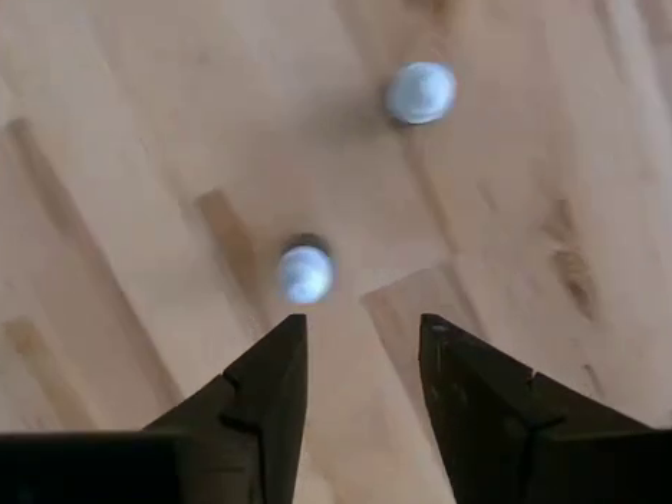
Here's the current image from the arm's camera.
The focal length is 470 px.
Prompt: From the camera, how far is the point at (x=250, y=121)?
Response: Maybe 17.5 centimeters.

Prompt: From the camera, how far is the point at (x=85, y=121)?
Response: Maybe 17.4 centimeters.

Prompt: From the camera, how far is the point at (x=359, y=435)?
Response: Maybe 20.2 centimeters.

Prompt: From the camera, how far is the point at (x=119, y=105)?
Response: Maybe 17.3 centimeters.

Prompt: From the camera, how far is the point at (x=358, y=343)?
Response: Maybe 19.3 centimeters.

